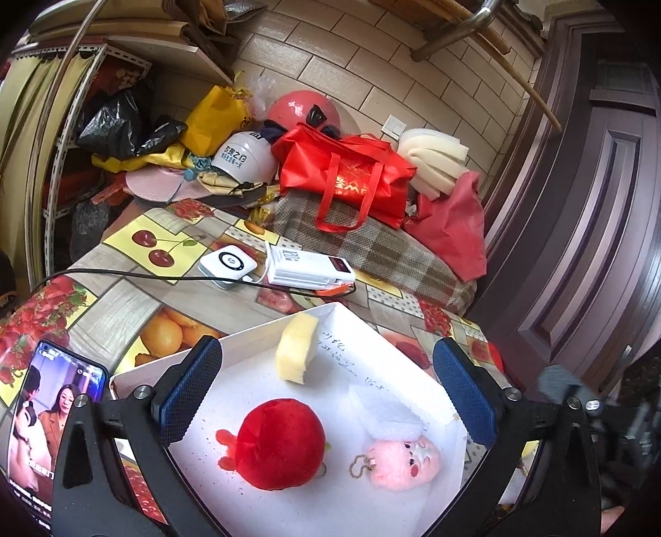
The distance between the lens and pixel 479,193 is 969 mm.
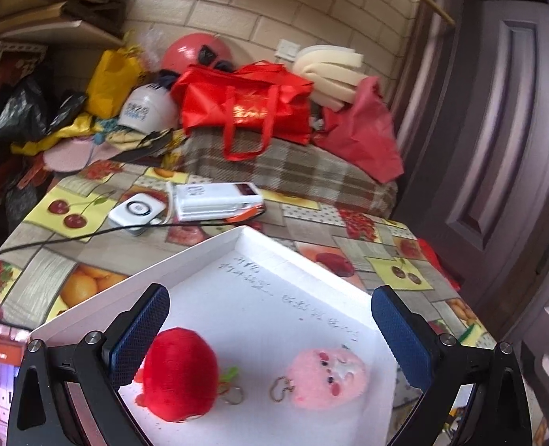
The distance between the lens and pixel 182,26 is 661 mm.
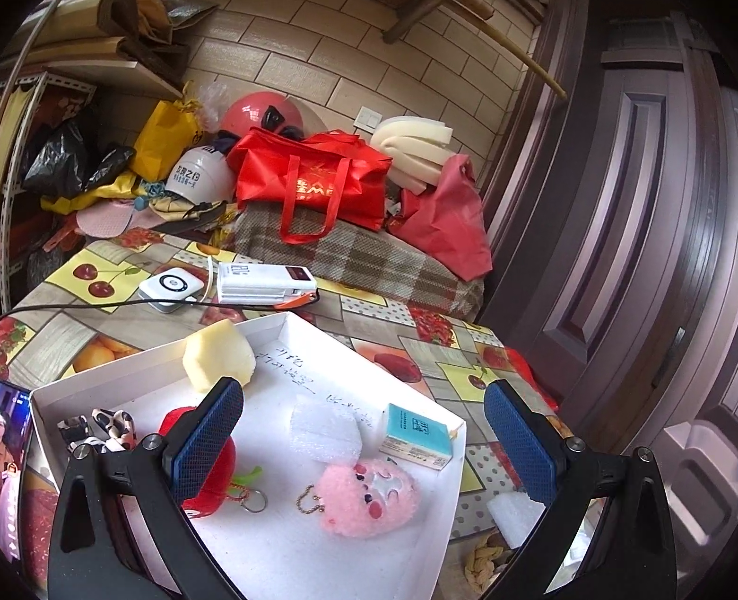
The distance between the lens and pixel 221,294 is 357 mm.
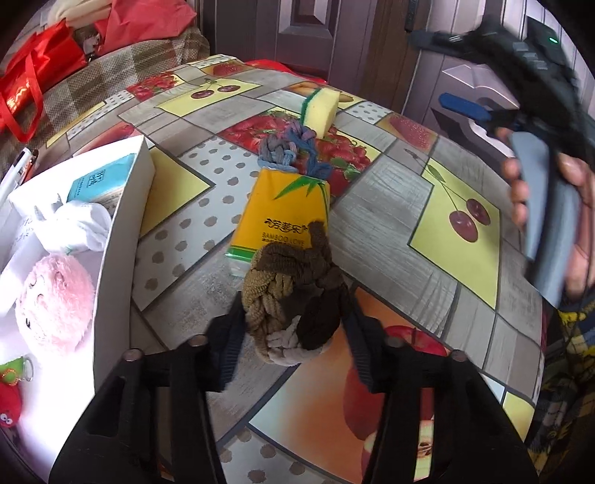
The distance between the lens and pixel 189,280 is 127 mm.
